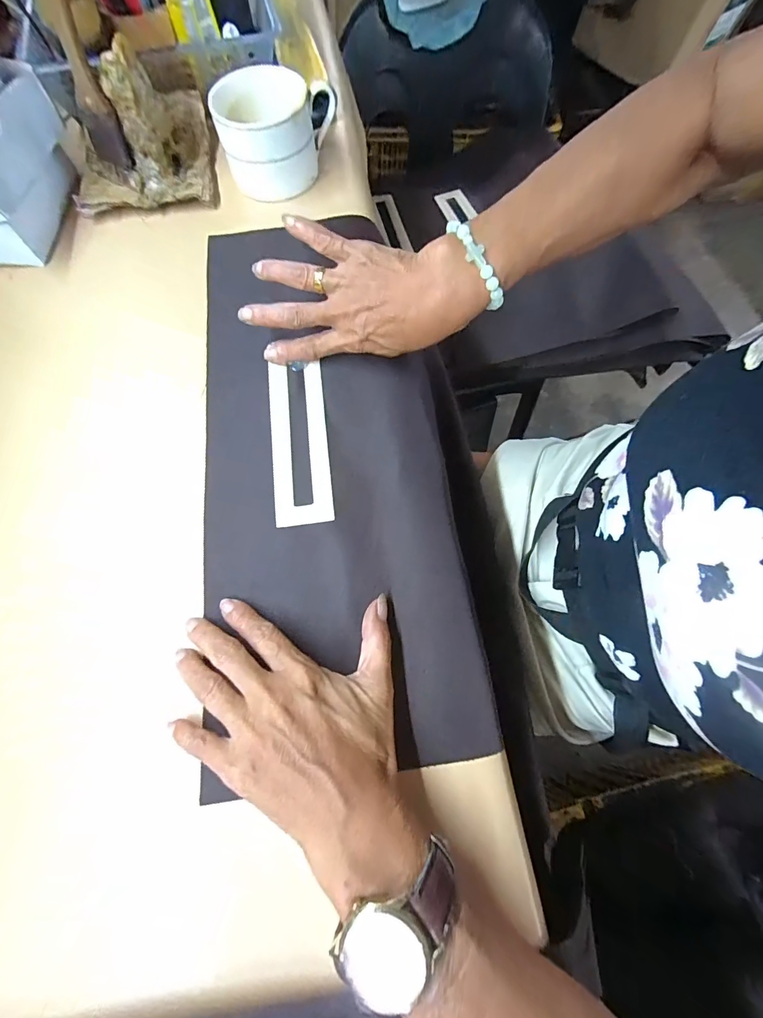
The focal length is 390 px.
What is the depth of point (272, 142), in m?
0.33
